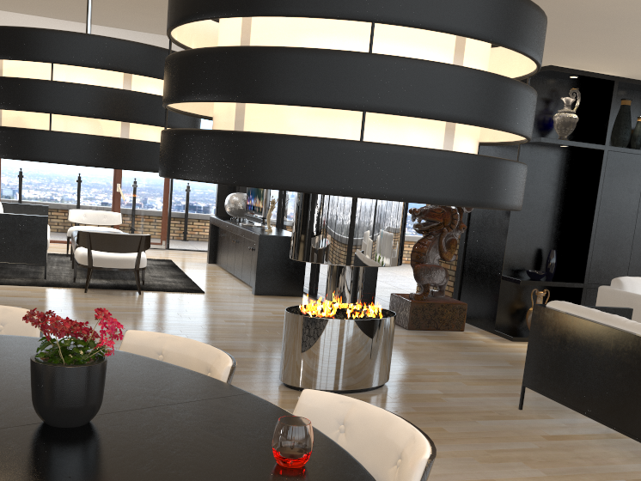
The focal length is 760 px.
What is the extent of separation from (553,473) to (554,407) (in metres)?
1.40

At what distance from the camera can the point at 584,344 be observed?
4616 millimetres

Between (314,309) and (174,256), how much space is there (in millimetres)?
7646

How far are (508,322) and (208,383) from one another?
619cm

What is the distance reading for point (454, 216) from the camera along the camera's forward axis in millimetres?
8016

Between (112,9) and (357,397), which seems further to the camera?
(112,9)

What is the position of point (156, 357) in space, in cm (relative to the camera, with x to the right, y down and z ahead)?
(-62, 44, 284)

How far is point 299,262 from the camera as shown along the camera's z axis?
30.6ft

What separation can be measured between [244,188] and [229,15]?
12.4 m

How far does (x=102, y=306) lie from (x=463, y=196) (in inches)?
279

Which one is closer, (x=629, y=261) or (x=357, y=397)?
(x=357, y=397)

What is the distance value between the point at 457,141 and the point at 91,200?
14389 millimetres

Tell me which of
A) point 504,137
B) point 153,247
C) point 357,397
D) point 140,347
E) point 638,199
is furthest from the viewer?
point 153,247

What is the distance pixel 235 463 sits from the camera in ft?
5.65

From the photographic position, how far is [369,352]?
5.22m

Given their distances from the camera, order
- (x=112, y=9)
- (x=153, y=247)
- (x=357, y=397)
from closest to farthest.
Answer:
(x=357, y=397), (x=112, y=9), (x=153, y=247)

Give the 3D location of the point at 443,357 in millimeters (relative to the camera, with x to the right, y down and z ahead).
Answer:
(1090, 1036, 6637)

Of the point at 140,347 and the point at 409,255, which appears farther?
the point at 409,255

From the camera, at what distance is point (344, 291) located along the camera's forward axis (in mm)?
5266

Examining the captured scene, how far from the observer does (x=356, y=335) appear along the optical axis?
16.9 ft

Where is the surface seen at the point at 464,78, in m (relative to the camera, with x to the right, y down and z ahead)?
(0.17, -0.19, 0.91)

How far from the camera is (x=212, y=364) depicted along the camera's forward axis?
265cm

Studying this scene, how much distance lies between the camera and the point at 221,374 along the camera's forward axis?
8.22ft
